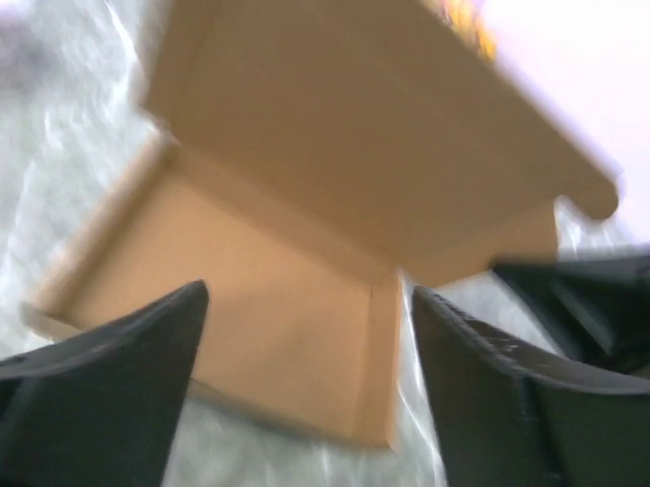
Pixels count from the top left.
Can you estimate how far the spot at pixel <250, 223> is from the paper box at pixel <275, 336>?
Best guess: 8.7 centimeters.
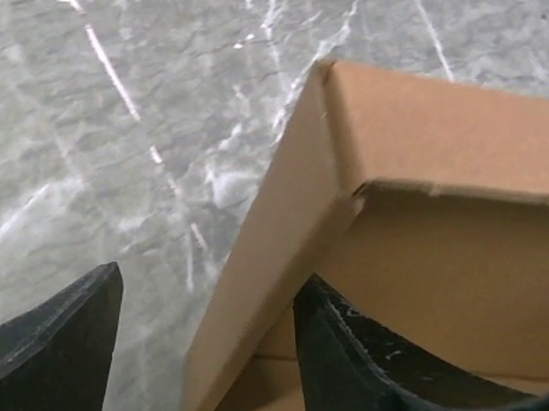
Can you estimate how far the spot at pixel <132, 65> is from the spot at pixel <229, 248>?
Best guess: 10.3 centimeters.
